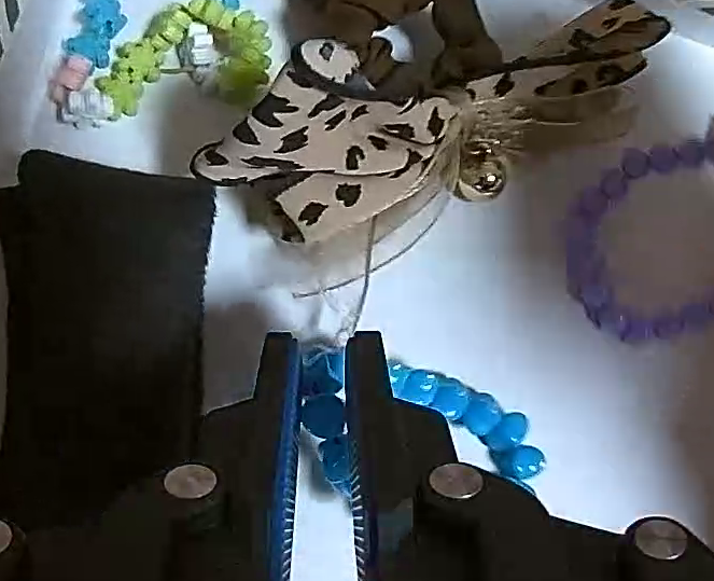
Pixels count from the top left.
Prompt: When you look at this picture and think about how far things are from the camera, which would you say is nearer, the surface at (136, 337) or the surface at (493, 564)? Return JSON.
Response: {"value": "surface at (493, 564)"}

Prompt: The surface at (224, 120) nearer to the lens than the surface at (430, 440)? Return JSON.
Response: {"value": false}

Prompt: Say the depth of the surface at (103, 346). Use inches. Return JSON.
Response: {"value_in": 4.9}

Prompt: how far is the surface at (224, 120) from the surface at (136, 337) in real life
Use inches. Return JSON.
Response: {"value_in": 2.8}

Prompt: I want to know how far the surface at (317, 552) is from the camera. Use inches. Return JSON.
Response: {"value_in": 6.0}

